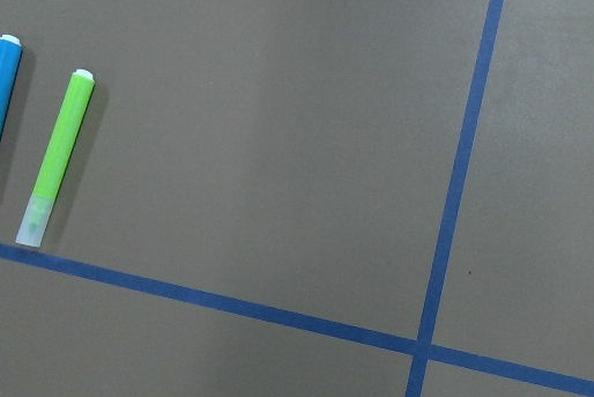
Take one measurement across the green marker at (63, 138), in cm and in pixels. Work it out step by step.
Physical size ≈ 13.2 cm
Endpoints: (27, 245), (86, 71)
Apparent size = √((86 - 27)² + (245 - 71)²) = 184 px
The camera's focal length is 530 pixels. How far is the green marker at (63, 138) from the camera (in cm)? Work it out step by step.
Distance from the camera = focal length × physical size / apparent size = 530 × 13.2 / 184 = 38.0 cm
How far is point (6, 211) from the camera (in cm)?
38.9
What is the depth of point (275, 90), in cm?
39.4
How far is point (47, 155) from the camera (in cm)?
38.3
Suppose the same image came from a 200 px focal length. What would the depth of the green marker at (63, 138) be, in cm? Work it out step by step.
Distance from the camera = focal length × physical size / apparent size = 200 × 13.2 / 184 = 14.3 cm
